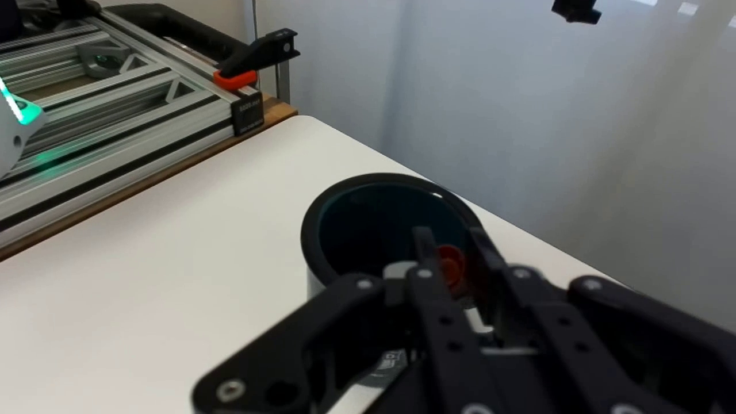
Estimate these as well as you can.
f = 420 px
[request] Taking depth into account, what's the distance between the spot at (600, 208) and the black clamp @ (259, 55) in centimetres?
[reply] around 85.2 centimetres
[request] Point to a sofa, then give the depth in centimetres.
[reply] not visible
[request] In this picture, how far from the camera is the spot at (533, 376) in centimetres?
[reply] around 8.9 centimetres
